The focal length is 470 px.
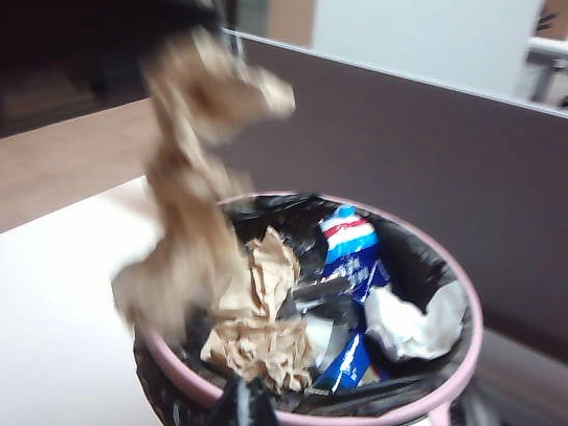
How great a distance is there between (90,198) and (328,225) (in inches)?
26.90

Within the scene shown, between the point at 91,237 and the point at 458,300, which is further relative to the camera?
the point at 91,237

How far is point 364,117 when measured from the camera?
2.093 feet

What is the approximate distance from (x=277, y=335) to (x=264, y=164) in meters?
0.493

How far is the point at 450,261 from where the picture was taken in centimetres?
39.9

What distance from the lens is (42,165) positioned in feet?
8.518

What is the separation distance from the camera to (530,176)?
0.548 meters

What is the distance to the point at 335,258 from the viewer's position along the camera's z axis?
0.384m

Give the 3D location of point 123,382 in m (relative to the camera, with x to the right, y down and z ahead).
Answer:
(-0.191, 0.202, 0.579)

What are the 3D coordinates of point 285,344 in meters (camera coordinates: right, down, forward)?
(0.001, 0.083, 0.304)

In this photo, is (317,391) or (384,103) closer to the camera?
(317,391)

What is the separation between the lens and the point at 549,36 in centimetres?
290.1

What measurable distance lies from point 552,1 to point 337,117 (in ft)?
9.393

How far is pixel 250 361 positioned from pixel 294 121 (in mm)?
476

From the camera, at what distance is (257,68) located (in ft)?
2.317

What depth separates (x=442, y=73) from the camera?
2.041 m
